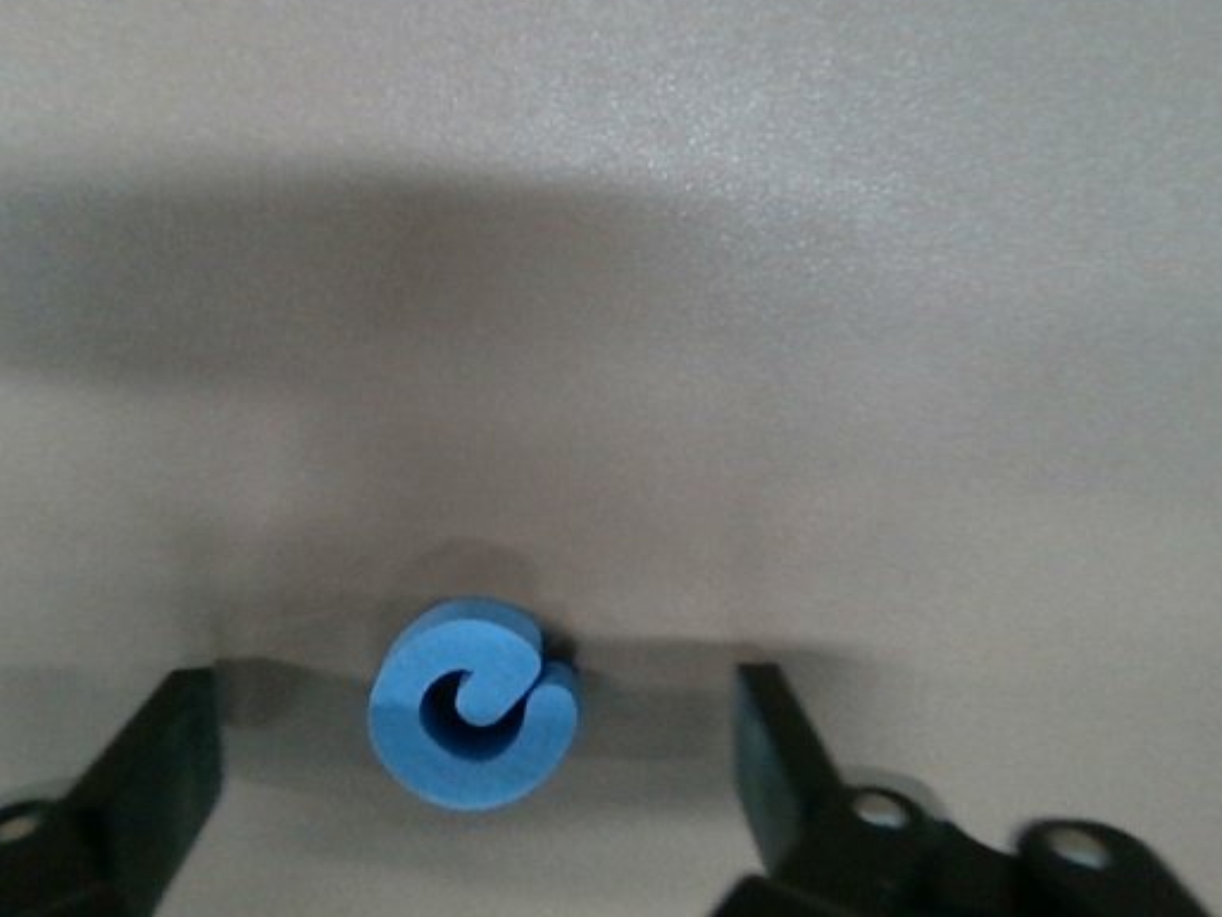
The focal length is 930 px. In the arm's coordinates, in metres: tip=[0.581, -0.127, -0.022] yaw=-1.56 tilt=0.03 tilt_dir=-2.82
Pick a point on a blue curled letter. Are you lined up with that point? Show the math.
Blue curled letter: at (465, 703)
Going straight down, the gripper lands at: (478, 684)
Offset right in the picture ≈ -0.001 m
Offset up in the picture ≈ 0.008 m (measured in the arm's xy plane; from this camera angle, the point appears below the landing spot)
Picture right, in the arm's axes = (cos(yaw), sin(yaw)) = (cos(-1.56), sin(-1.56)) = (0.011, -1.000)
Picture up, in the arm's axes = (-sin(yaw), cos(yaw)) = (1.000, 0.011)
Move = offset right × picture right + offset up × picture up = -0.001 × (0.011, -1.000) + 0.008 × (1.000, 0.011) = (0.008, 0.001) m
New position = tip + move = (0.581, -0.127) + (0.008, 0.001) = (0.589, -0.126) m
Length of the move = √(0.008² + 0.001²) = 0.008 m
Lined up (within 0.02 m)? 0.008 < 0.02, so yes
